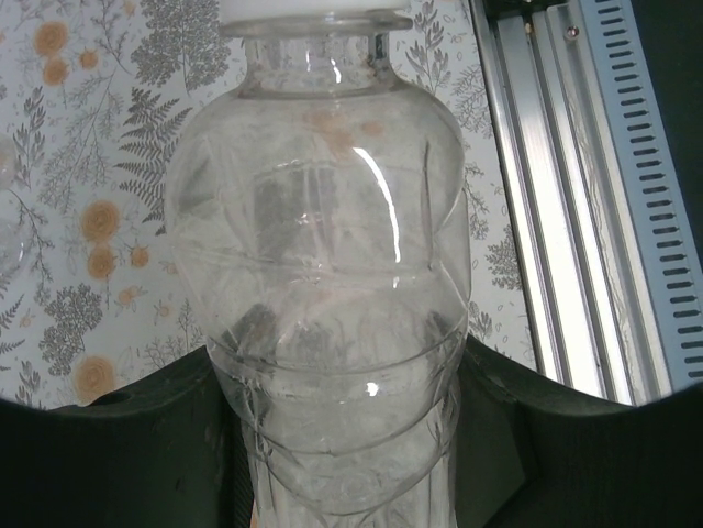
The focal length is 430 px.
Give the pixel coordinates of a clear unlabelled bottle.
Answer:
(319, 253)

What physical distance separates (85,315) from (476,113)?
0.397 meters

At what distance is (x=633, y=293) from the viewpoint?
333 mm

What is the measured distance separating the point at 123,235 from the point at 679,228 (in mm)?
477

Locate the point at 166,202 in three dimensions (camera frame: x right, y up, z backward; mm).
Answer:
(-169, 58, -401)

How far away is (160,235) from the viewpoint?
0.396 m

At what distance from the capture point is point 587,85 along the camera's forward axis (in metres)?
0.363

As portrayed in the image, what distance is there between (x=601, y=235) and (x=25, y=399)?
1.714 feet

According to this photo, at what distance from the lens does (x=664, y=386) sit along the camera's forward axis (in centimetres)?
32.0

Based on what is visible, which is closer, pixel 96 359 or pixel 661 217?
pixel 661 217

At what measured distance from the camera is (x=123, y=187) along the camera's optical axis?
16.15 inches

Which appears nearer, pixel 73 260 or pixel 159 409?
pixel 159 409

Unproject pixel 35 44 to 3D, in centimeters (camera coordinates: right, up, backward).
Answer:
(-33.1, 23.4, -45.3)

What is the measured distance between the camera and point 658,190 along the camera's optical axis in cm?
34.3

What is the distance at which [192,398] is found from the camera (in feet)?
0.257

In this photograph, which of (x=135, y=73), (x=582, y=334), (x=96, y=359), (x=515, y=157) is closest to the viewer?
(x=582, y=334)

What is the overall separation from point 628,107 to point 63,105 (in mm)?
532

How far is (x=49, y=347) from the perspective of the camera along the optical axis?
395 mm
